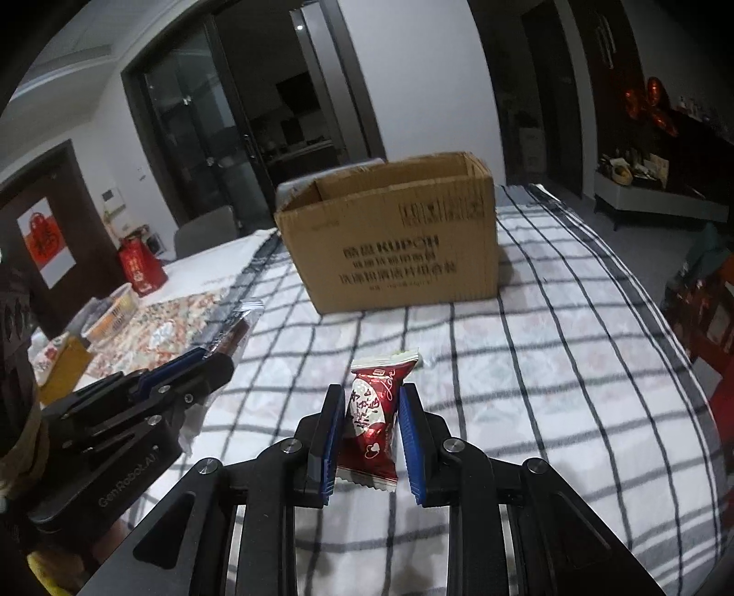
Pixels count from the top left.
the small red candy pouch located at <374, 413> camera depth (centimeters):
11.3
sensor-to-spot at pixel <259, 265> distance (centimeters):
58.6
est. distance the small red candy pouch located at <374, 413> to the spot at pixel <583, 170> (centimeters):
294.7
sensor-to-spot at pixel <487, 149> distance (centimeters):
114.5
